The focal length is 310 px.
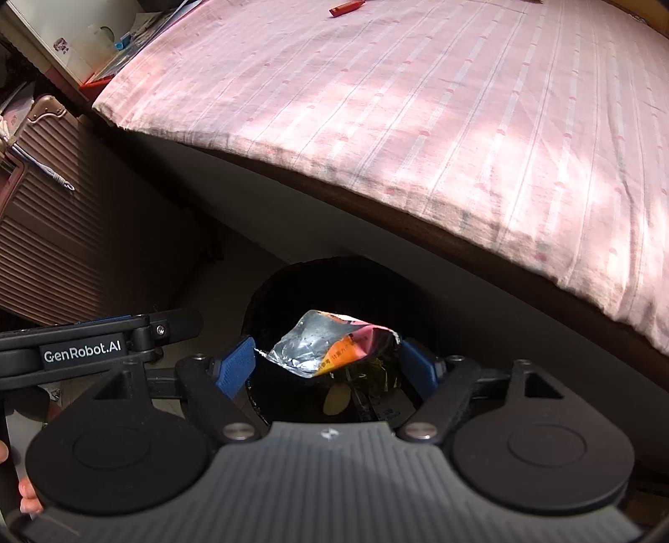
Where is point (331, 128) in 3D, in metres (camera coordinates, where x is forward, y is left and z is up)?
(0.193, 0.002, 0.095)

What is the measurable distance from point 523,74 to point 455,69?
2.21 inches

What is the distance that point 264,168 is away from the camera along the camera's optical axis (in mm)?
214

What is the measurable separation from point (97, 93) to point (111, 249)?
41.9cm

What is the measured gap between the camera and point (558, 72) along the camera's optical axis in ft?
0.547

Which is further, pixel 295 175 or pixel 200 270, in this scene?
pixel 200 270

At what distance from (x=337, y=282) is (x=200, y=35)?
44.9 cm

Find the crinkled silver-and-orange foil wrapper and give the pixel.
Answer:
(329, 342)

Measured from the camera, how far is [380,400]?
48.5 centimetres

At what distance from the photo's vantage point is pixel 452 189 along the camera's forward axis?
0.155 metres

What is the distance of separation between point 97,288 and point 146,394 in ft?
2.678

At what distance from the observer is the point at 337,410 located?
0.493 m

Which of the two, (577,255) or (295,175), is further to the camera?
(295,175)

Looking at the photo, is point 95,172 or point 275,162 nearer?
point 275,162

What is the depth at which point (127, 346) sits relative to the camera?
0.127 m

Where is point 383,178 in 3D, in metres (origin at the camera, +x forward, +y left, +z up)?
(0.169, -0.027, 0.052)

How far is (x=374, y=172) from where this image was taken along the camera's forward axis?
0.564ft

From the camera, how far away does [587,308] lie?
0.120m
